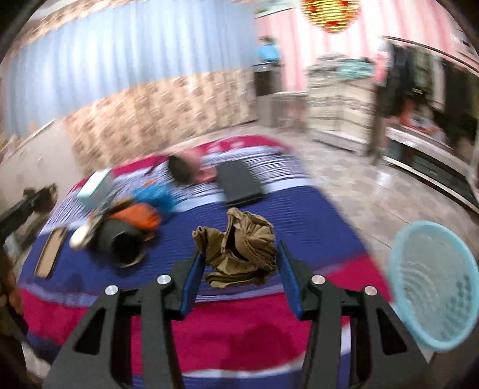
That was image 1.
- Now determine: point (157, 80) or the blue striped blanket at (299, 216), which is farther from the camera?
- Point (157, 80) is farther.
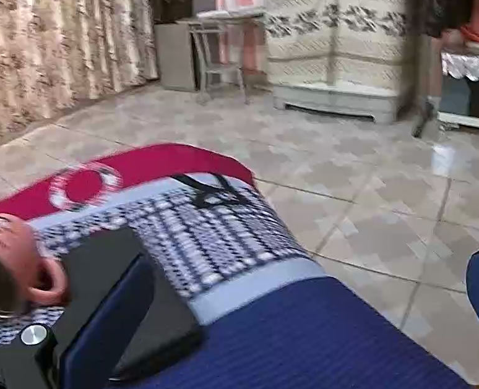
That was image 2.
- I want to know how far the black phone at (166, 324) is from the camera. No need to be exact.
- I'd estimate 0.25 meters.
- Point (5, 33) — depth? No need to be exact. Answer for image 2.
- Estimated at 1.88 meters.
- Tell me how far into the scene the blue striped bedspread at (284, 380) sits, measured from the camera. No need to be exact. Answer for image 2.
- Close to 0.22 meters.
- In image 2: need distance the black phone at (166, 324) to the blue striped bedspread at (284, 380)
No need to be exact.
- Looks like 0.09 meters.
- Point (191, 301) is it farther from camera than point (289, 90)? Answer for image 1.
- no
